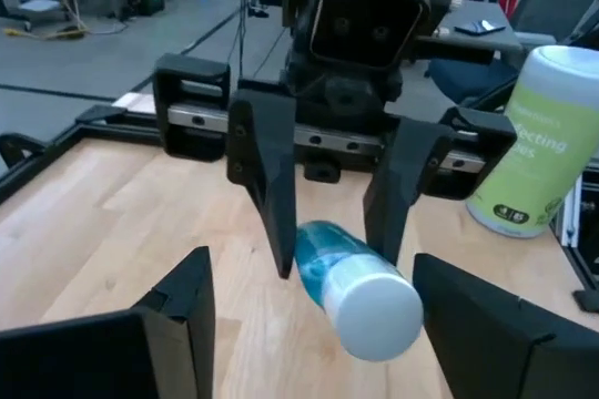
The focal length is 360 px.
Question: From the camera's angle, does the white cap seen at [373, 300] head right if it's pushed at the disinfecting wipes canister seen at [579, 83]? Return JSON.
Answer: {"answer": "yes"}

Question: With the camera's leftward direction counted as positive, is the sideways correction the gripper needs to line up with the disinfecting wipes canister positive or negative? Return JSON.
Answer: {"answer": "negative"}

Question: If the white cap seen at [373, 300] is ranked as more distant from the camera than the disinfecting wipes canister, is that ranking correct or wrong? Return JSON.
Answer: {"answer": "wrong"}

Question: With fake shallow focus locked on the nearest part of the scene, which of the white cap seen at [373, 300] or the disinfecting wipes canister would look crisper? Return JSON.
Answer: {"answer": "the white cap"}

